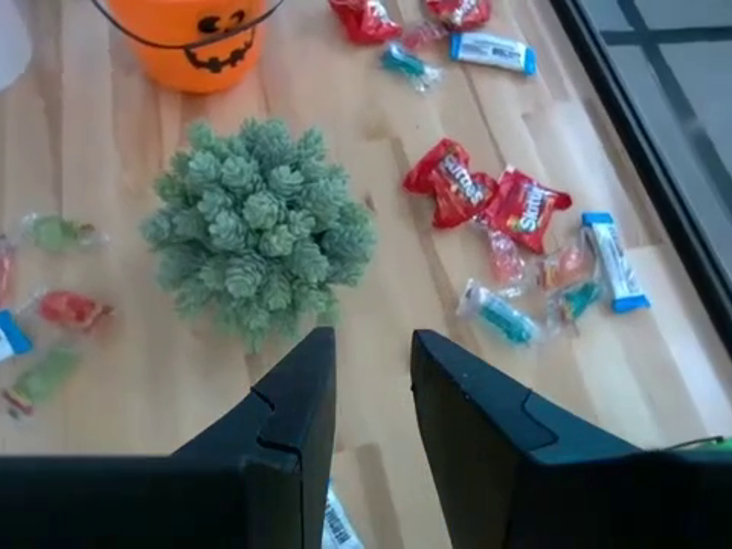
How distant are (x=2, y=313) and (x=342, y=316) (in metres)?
0.254

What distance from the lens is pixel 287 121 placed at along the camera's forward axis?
47.0 cm

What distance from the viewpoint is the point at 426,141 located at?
0.485 metres

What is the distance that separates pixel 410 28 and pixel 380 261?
11.00 inches

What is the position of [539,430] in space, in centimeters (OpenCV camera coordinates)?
(2.2, 2.0, 6.6)

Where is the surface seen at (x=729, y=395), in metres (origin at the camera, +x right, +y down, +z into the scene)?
(0.302, 0.101, 0.427)

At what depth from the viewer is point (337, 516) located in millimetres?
338

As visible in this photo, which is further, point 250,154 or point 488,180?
point 488,180

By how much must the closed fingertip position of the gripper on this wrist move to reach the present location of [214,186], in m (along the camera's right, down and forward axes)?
(-0.091, -0.068, 0.171)

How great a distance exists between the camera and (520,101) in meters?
0.522

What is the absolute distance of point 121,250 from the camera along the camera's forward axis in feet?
1.300

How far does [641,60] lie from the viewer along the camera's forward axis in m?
1.834

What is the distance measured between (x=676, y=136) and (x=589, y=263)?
158.7 cm

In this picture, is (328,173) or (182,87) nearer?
(328,173)

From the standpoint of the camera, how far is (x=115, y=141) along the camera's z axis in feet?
1.425

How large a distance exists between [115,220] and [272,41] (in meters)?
0.246

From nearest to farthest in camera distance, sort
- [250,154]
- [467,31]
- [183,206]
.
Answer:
1. [183,206]
2. [250,154]
3. [467,31]

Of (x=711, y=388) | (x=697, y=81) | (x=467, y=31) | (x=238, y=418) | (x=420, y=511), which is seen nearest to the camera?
(x=238, y=418)

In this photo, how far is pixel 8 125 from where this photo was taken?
1.391 feet

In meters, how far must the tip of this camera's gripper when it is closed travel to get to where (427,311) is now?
0.311

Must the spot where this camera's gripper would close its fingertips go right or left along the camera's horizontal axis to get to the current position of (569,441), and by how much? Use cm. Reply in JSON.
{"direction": "right", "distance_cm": 2.1}

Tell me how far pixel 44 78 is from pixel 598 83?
0.559 meters

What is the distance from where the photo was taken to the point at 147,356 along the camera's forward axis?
0.368 m

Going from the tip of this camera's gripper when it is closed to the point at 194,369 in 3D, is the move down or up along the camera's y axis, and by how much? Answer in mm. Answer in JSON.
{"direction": "down", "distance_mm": 54}

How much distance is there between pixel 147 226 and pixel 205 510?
0.933ft

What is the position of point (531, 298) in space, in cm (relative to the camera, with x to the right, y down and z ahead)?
(14.0, 2.0, 43.3)

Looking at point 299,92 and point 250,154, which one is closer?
point 250,154
